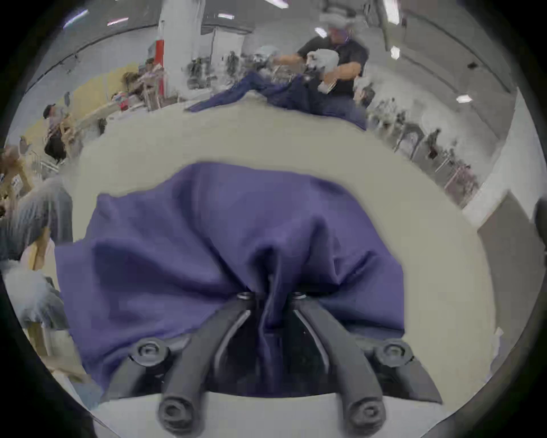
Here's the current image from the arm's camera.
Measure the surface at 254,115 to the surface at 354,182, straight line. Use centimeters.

About 44.9 centimetres.

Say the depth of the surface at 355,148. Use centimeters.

Somewhere near 48.0 centimetres.

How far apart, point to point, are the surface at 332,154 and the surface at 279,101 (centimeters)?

Best guess: 60.1 centimetres.

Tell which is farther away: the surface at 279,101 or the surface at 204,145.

Probably the surface at 279,101.

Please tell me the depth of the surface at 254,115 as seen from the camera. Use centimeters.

Roughly 52.4 centimetres.

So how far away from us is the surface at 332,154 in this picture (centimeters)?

The camera is 39.0 centimetres from the surface at 332,154.

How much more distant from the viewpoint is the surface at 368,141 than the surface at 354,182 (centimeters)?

Around 29.4 centimetres deeper.

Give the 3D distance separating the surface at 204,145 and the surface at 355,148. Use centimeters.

Roughly 47.0 centimetres.

